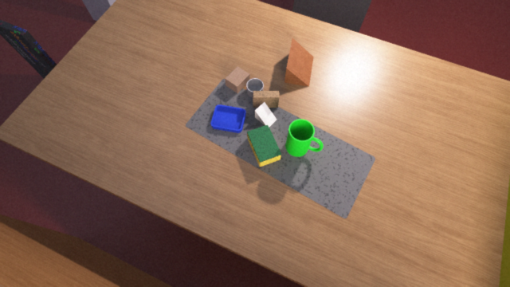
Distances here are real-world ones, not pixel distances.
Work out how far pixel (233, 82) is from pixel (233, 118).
11.7 cm

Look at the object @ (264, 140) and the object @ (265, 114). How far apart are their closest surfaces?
1.1 cm

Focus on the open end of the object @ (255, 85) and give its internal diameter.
5.1 cm

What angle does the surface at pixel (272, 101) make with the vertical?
1 deg

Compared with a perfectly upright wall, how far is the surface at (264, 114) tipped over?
52 deg

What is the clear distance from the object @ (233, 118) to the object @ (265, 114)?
3.0 cm

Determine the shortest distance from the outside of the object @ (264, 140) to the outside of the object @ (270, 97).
8.4 cm

